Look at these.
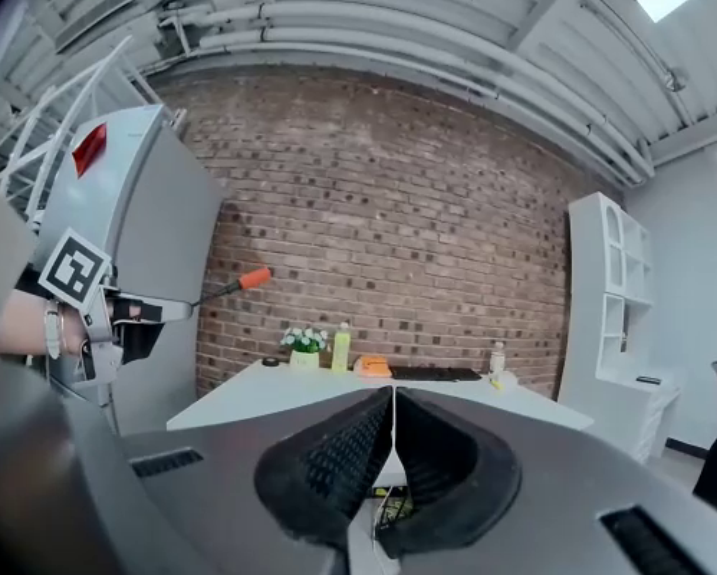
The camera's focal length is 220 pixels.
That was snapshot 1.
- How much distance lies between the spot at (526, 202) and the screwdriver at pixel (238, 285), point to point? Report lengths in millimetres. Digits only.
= 1560
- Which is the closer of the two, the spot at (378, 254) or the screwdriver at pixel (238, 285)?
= screwdriver at pixel (238, 285)
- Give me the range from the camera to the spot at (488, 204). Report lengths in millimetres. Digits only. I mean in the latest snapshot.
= 1067
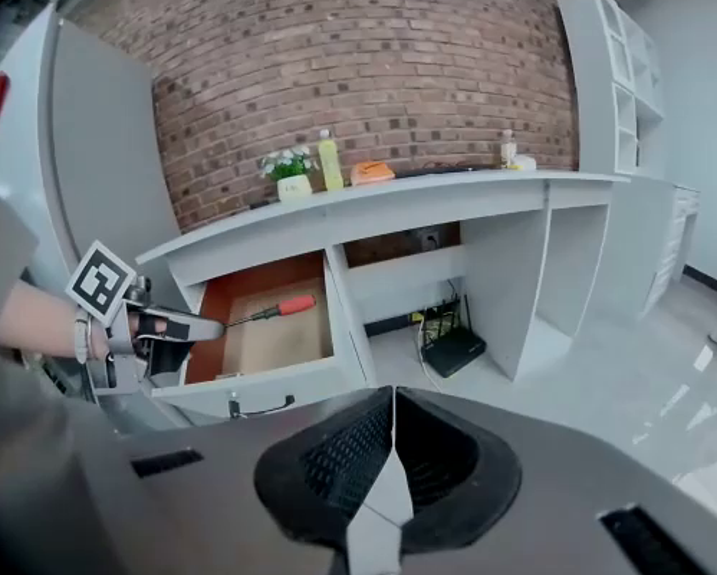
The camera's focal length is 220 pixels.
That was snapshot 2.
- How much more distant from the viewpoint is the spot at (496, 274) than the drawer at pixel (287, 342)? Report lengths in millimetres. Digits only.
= 219
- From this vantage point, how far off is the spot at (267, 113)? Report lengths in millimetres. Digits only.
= 699
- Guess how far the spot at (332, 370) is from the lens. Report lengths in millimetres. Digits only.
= 264
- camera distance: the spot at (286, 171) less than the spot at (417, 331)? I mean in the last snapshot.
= yes
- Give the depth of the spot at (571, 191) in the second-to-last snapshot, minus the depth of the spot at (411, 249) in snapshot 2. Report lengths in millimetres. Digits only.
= 153
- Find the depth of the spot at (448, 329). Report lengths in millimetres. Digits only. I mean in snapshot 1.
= 1025
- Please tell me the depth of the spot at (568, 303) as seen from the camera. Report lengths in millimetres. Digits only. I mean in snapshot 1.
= 1065
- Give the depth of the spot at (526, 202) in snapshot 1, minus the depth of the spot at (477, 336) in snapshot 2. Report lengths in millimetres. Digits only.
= 217
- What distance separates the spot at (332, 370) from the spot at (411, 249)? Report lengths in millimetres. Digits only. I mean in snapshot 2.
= 795
